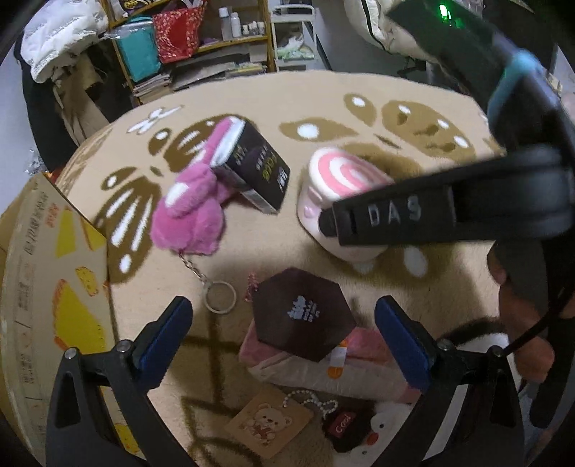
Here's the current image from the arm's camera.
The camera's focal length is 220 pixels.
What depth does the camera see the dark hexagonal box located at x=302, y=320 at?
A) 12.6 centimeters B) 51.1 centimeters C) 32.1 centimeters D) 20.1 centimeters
A
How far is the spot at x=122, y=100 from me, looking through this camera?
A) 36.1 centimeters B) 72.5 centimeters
B
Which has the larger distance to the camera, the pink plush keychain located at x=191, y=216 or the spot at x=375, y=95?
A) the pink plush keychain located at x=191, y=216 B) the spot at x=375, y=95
B
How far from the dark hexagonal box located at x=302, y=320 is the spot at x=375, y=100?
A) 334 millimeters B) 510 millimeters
A
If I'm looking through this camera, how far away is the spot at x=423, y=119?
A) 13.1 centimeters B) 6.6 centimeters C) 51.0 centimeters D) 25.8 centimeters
D
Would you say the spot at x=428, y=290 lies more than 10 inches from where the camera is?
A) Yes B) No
B
